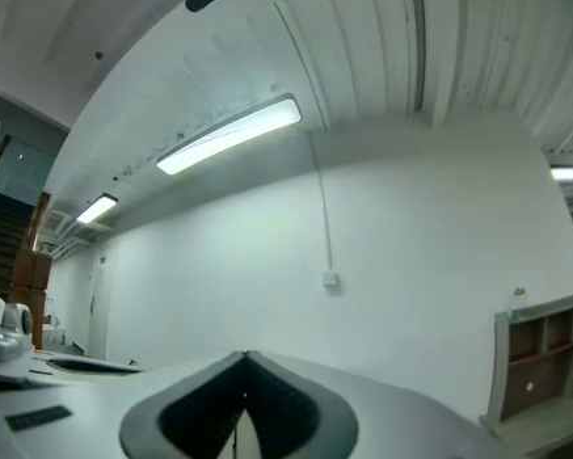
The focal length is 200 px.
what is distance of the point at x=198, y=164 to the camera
approx. 76.2 in

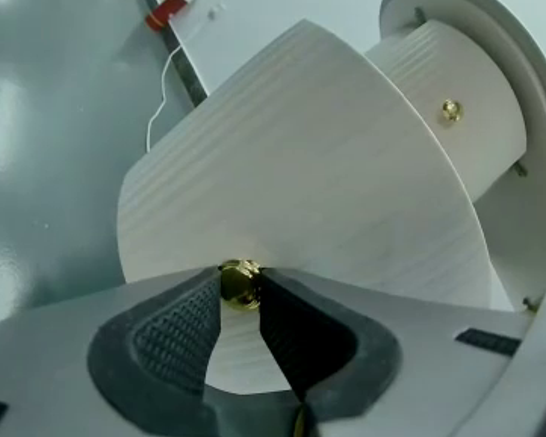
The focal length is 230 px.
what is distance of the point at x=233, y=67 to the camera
approx. 36.8 in

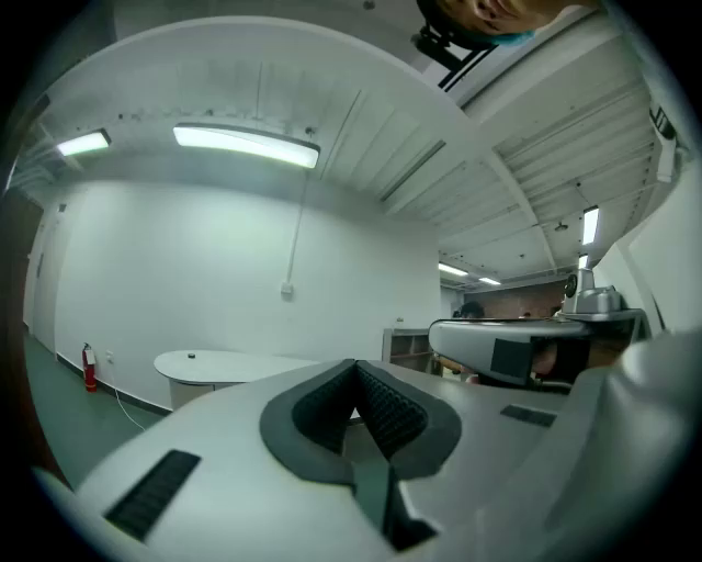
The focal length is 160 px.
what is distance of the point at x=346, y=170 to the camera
approx. 61.7 in

